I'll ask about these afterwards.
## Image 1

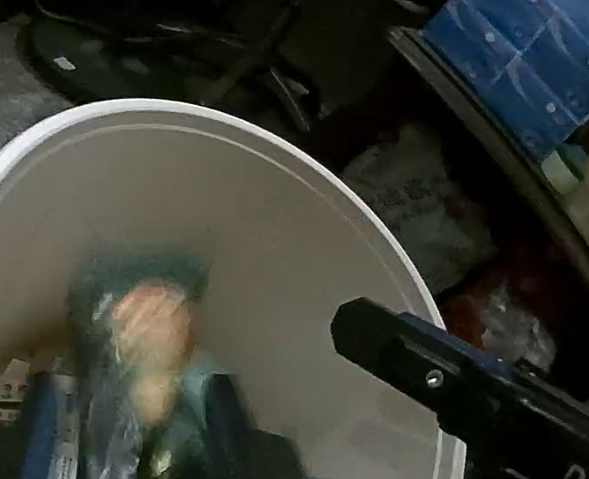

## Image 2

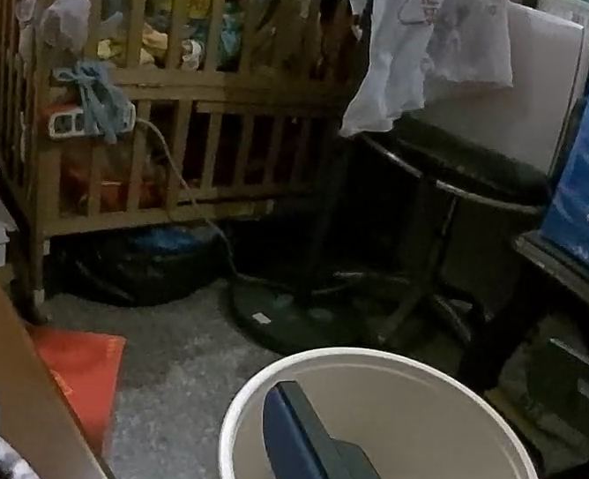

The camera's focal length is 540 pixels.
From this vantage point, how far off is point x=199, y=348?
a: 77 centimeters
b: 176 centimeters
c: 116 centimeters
c
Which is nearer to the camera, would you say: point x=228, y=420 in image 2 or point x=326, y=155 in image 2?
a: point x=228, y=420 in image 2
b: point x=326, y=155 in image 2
a
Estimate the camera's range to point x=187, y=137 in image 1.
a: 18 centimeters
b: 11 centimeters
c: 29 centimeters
c
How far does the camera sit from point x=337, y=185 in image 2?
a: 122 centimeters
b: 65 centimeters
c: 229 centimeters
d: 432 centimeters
a
